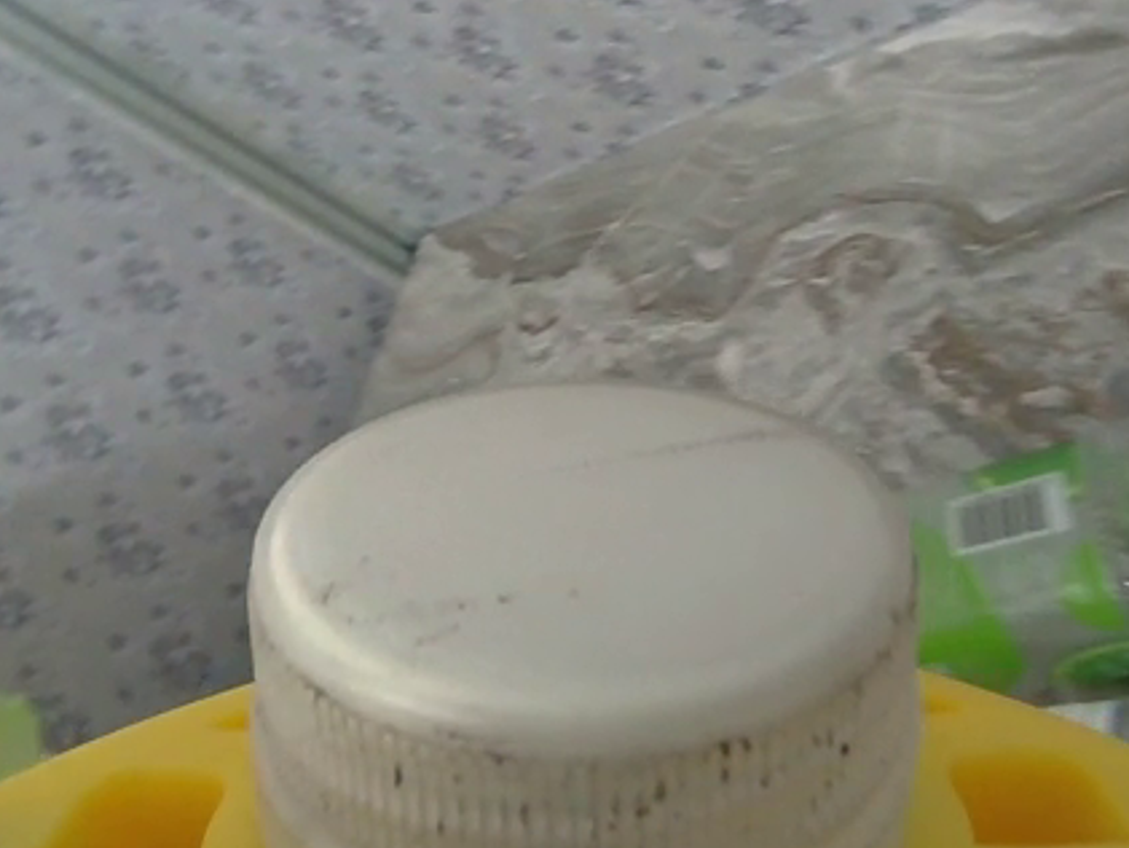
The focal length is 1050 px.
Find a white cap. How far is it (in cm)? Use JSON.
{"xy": [580, 570], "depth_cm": 6.0}
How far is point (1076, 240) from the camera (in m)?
0.379
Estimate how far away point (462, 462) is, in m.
0.072
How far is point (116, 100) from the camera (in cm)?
75.5
